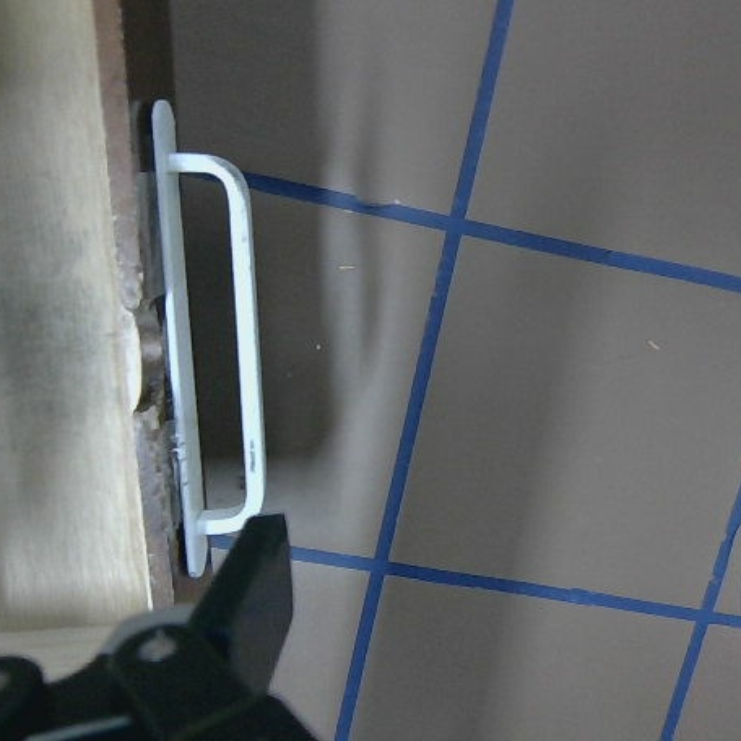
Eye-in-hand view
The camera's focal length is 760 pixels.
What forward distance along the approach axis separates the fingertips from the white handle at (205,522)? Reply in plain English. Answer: That'd be 16.1 cm.
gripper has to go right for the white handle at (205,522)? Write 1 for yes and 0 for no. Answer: 0
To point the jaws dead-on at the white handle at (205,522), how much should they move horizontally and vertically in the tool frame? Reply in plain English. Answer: It's 12.8 cm left and 7.3 cm down in the gripper's frame.
